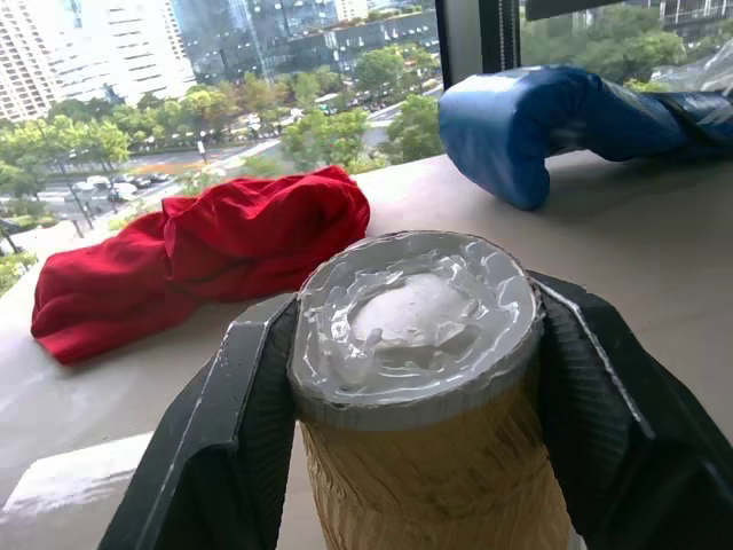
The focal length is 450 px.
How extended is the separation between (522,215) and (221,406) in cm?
43.0

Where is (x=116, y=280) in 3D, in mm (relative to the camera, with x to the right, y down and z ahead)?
(-208, 3, 372)

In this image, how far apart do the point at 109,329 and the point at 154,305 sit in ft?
0.127

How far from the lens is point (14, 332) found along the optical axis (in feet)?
1.423

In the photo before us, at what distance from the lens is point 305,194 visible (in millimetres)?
389

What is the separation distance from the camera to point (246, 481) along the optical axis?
6.2 centimetres

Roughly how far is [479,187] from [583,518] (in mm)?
500

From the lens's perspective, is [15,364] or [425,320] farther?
[15,364]

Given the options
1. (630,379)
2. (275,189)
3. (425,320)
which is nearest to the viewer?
(630,379)

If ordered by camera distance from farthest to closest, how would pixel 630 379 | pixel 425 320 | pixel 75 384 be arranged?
pixel 75 384
pixel 425 320
pixel 630 379

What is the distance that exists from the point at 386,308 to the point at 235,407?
3.7 centimetres

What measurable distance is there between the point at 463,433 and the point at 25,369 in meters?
0.414

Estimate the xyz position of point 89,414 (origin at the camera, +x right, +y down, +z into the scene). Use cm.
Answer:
(-17.8, 8.9, 28.8)

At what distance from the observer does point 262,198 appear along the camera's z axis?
42.3cm

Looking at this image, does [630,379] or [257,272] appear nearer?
[630,379]

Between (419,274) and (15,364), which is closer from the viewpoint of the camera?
(419,274)

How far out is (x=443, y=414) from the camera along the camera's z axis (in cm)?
7.1

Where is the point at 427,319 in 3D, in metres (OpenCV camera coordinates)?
(0.012, 0.008, 0.086)

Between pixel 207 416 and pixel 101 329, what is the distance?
363 mm

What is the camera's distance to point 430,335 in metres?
0.082

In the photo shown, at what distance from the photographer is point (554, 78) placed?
1.266 ft

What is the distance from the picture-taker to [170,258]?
0.371 meters

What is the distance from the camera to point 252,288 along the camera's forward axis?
387mm
